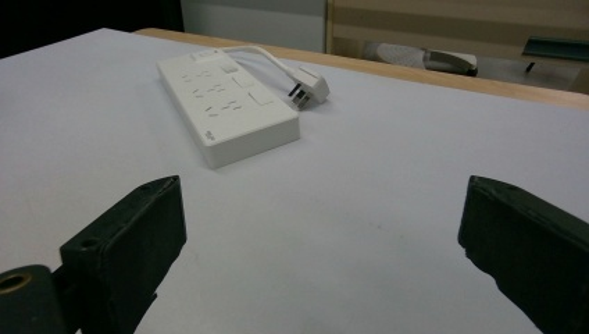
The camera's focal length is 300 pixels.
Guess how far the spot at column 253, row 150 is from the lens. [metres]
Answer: 0.260 metres
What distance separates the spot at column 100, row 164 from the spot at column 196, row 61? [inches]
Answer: 6.9 inches
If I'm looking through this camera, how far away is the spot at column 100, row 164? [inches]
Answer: 10.2 inches
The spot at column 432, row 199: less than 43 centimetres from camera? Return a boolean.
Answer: True
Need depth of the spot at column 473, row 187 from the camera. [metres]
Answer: 0.086 metres
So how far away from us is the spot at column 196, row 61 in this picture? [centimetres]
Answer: 37.1 centimetres
